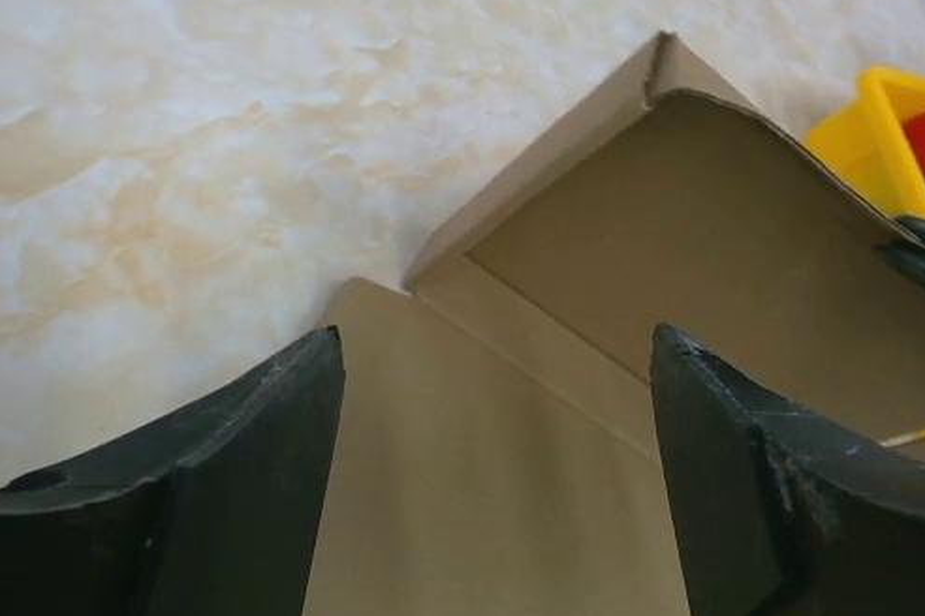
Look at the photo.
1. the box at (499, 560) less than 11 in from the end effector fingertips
yes
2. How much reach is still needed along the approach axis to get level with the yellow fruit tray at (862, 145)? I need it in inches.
9.8 in
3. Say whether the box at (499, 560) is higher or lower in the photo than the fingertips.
lower
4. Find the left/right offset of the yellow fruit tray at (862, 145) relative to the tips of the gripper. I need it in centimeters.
21.9 cm right
